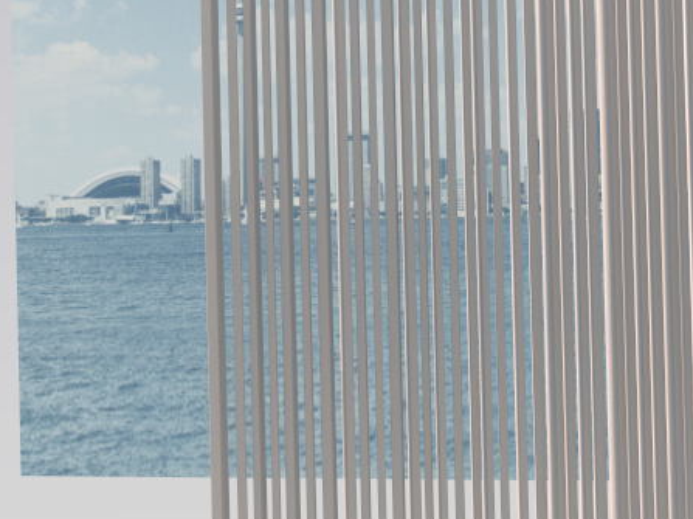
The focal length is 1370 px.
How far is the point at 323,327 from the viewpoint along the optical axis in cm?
209

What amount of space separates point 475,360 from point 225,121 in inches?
1190

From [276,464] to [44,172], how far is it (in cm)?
3140

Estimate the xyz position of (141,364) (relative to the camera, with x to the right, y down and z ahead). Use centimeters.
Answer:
(-486, 250, 3245)

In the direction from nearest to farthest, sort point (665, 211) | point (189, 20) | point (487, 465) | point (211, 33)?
point (211, 33)
point (487, 465)
point (665, 211)
point (189, 20)

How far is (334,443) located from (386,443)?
30.1 meters

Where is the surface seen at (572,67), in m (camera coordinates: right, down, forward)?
(0.37, -0.32, 2.29)

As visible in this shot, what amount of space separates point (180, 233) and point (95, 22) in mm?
5455

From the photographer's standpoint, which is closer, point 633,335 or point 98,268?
point 633,335

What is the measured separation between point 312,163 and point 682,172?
97.4ft

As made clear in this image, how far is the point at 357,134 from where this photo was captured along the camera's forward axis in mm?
2106

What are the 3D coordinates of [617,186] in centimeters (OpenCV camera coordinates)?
(45, -12, 230)

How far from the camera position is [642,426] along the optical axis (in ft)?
7.73

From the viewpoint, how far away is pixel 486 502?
2.24m

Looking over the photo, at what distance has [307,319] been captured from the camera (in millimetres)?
2075

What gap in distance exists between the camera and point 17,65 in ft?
107

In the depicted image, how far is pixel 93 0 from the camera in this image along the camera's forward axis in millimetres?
32303

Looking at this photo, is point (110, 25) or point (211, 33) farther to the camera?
point (110, 25)

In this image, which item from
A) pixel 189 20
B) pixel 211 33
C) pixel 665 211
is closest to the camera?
pixel 211 33

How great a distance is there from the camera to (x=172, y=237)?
32298 mm

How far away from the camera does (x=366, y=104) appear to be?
104 ft

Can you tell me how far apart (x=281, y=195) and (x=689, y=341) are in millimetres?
775

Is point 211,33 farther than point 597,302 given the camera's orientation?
No
